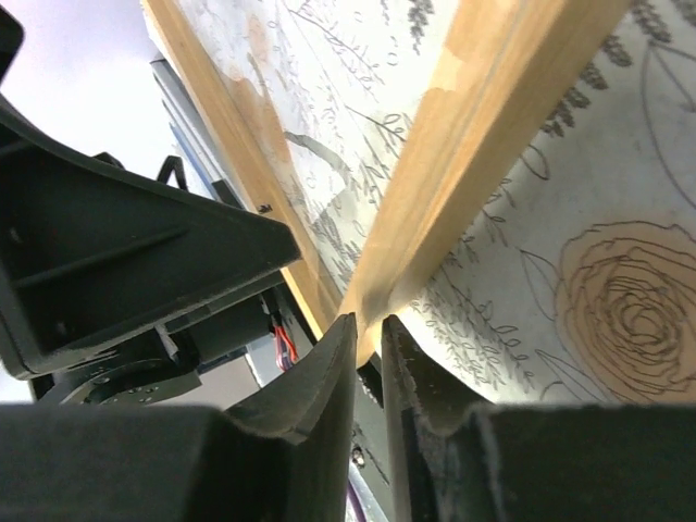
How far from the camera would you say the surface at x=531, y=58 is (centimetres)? 7.3 centimeters
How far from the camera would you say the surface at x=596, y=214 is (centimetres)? 7.7 centimeters
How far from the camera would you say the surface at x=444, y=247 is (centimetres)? 12.1 centimeters
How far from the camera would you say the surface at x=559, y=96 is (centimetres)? 7.5 centimeters
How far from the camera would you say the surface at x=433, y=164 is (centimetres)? 10.9 centimeters
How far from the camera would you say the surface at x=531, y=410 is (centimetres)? 3.2 centimeters
